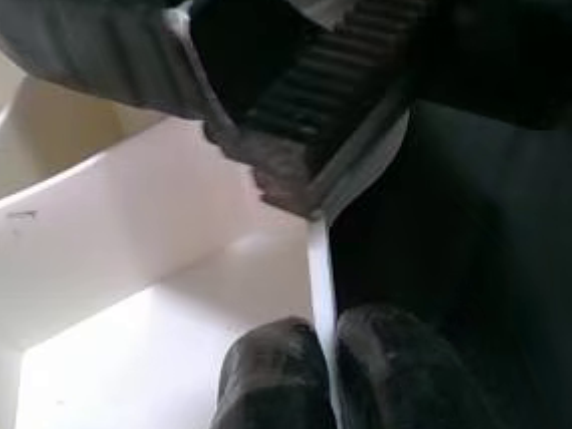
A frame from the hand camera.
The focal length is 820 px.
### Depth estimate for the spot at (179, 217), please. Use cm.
16

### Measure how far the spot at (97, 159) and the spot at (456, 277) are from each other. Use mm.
83

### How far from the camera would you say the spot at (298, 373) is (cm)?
8

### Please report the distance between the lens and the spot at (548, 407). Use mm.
160

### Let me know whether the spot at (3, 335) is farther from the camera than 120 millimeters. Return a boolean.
true

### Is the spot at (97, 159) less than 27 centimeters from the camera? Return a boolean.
true

